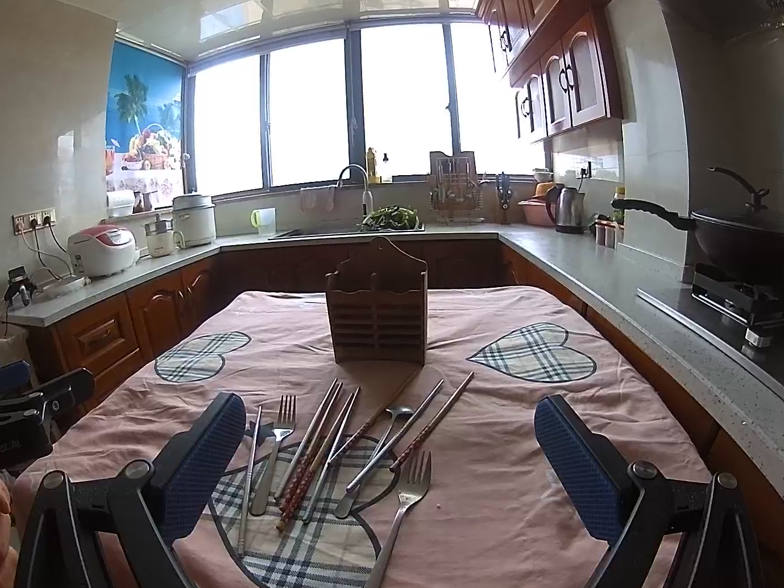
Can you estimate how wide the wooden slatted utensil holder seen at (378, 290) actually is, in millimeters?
146mm
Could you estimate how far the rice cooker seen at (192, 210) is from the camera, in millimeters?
1687mm
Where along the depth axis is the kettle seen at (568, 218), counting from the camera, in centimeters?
148.4cm
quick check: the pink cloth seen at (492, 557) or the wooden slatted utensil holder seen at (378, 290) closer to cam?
the pink cloth
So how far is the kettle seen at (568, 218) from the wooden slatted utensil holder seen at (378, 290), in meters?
1.363m
